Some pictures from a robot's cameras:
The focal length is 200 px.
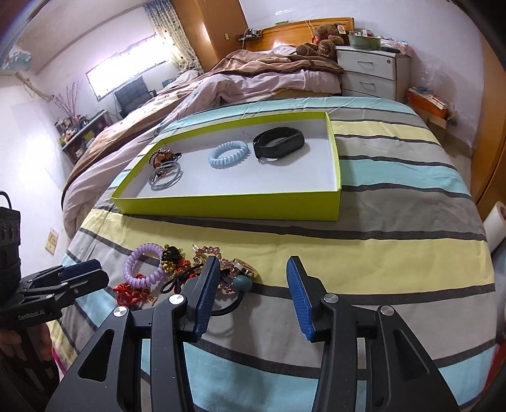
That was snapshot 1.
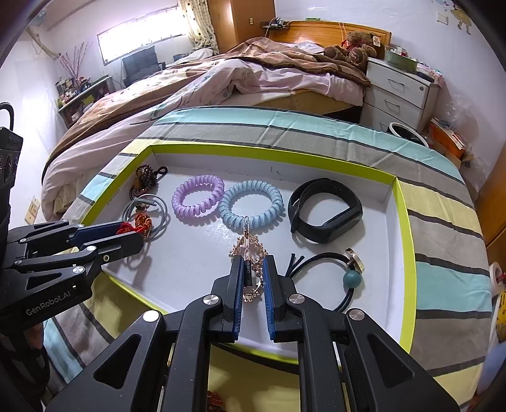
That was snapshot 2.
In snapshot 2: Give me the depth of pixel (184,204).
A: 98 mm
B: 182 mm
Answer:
B
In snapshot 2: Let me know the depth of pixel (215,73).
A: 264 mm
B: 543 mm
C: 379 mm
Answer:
B
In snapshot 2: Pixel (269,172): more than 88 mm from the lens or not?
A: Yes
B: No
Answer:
A
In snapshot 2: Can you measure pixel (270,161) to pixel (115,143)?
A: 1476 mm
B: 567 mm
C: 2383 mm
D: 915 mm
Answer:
B
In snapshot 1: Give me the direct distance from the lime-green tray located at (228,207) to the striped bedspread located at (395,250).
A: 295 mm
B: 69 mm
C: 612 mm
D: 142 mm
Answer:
D
